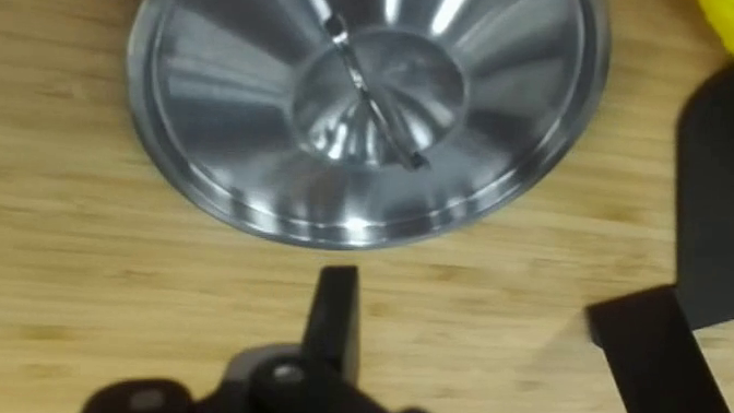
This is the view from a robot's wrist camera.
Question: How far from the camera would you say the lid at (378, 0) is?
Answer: roughly 188 mm

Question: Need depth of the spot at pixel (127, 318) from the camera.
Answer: roughly 273 mm

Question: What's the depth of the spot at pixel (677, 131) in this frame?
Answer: roughly 240 mm

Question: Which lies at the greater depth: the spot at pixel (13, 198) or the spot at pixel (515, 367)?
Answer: the spot at pixel (515, 367)

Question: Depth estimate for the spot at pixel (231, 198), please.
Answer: roughly 230 mm

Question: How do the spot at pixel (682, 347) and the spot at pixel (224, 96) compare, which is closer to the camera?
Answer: the spot at pixel (224, 96)

